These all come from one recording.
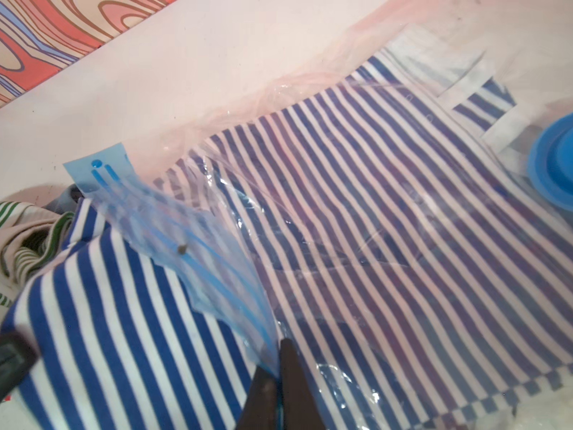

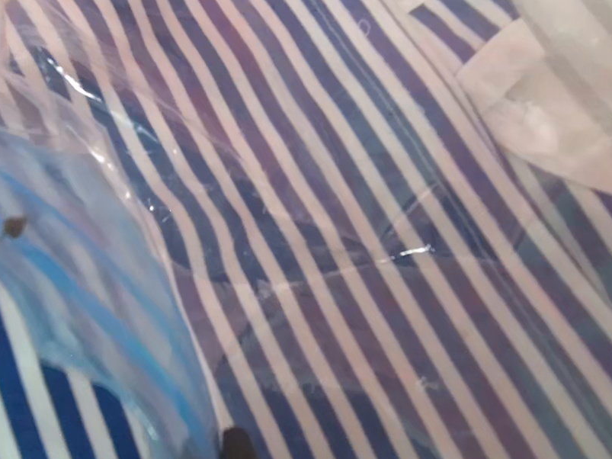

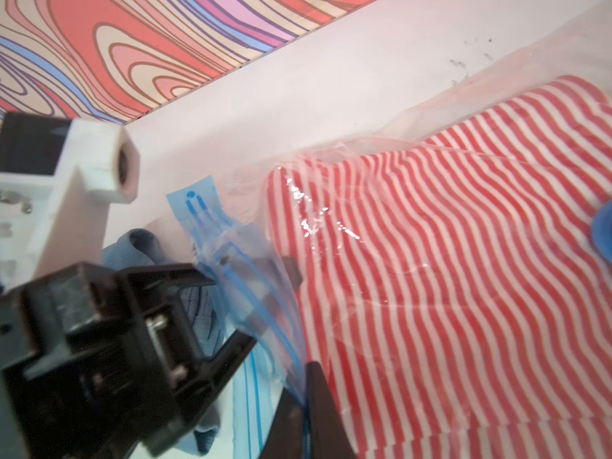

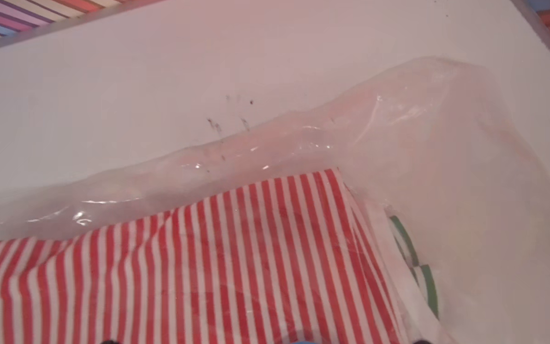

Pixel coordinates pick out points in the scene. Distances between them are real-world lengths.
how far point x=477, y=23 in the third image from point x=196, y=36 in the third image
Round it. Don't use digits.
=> thirty-seven centimetres
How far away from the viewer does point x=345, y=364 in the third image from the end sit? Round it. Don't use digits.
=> fifteen centimetres
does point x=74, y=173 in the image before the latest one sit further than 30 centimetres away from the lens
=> no
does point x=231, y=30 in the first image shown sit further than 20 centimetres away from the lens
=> yes
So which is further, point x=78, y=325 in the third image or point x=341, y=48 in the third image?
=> point x=341, y=48 in the third image
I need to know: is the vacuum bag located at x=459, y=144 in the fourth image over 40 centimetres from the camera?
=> no
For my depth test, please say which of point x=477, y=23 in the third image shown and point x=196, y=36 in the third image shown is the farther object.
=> point x=196, y=36 in the third image shown
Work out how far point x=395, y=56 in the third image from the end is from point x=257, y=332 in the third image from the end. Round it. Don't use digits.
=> nine centimetres
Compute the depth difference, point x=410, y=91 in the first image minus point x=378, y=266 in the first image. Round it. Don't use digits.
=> three centimetres
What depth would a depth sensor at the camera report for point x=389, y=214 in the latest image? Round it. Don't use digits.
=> twenty-four centimetres
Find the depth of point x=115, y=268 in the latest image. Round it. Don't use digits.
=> twenty-one centimetres
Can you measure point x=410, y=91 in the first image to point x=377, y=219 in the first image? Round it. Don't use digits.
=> ten centimetres
